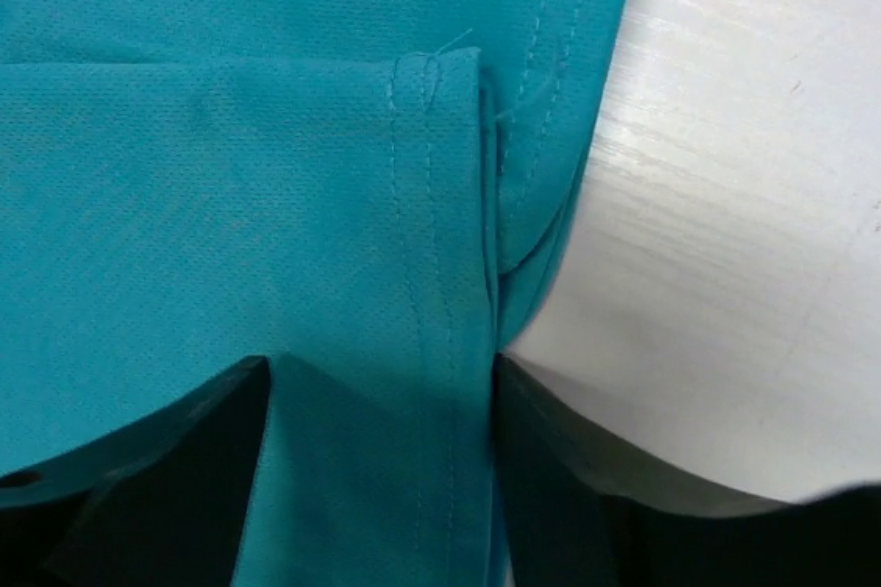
(1) Where is the teal soft fabric t-shirt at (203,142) left-right relative to the gripper fingers, and how far?
Solution: 38 millimeters to the left
(2) how far forward along the approach axis is the teal soft fabric t-shirt relative to the finger tips
Solution: 30 millimeters
